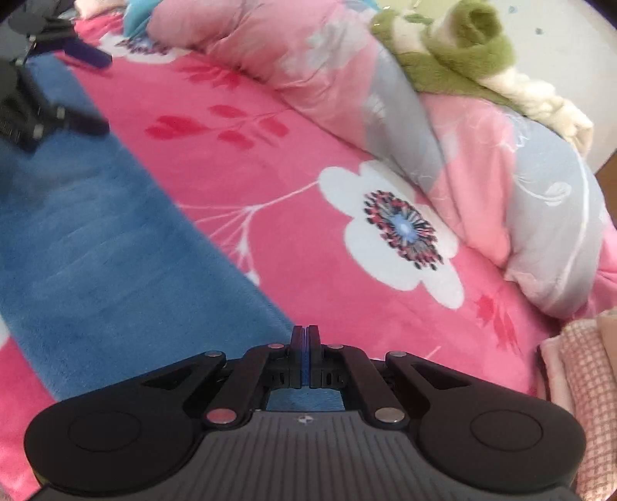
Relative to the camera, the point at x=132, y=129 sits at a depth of 23.7 cm.
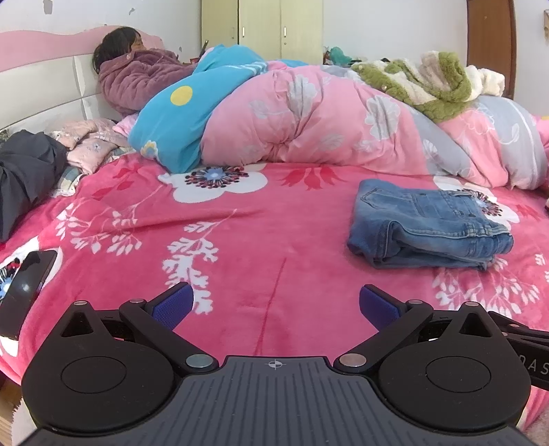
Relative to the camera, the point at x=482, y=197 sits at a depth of 48.7 cm.
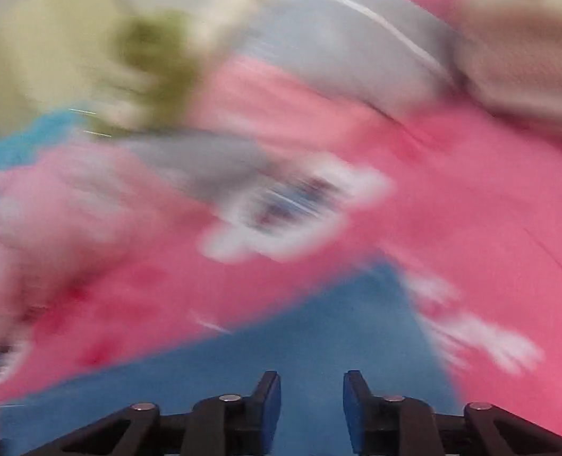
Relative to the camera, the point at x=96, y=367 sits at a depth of 41.0 cm.
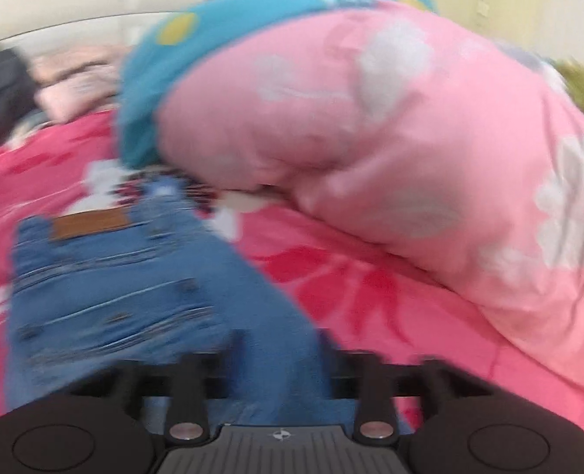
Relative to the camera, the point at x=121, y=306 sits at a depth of 17.9 cm.
